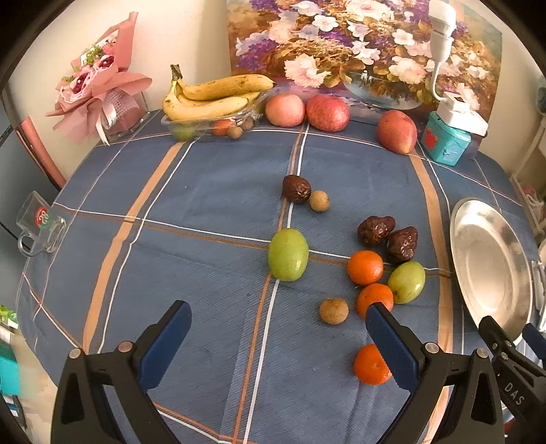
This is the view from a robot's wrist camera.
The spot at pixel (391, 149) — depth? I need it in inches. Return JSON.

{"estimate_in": 11.8}

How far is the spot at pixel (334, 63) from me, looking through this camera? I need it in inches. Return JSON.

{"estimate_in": 10.9}

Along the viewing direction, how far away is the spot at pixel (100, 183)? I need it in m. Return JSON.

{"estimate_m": 0.315}

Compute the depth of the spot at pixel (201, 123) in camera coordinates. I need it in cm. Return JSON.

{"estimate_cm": 29.7}

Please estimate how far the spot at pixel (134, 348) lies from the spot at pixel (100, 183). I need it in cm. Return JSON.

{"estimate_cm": 43.6}

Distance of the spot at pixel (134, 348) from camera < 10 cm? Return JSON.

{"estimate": true}

